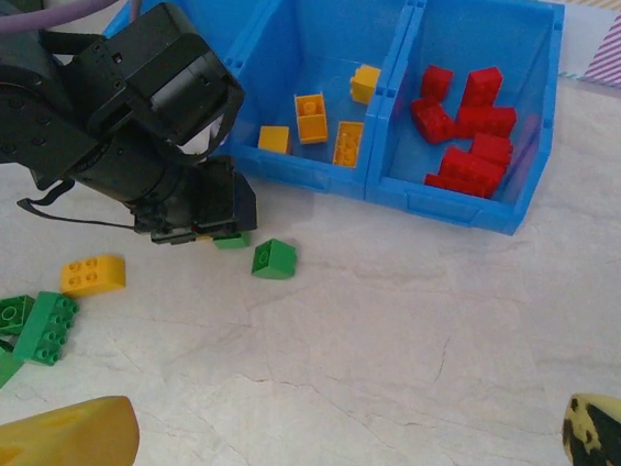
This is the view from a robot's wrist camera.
* **the yellow brick at (99, 275) side relative to gripper (left/right):** Left.
* **the green brick at (43, 336) left/right of gripper:** Left.
* **fingers to the green brick at (43, 336) forward along the gripper's pointing direction:** 24.6 cm.
